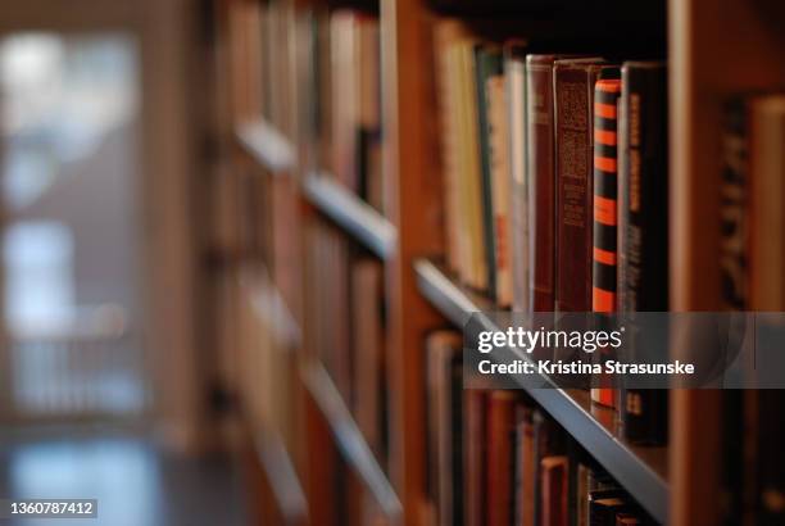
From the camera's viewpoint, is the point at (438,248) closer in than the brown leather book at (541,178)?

No

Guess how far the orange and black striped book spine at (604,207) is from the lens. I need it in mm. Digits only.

1285

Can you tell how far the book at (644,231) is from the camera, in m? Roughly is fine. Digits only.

1.22

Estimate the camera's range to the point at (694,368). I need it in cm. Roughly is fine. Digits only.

115

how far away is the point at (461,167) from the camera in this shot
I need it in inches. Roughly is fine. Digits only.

69

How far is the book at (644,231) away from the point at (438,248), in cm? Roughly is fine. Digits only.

67

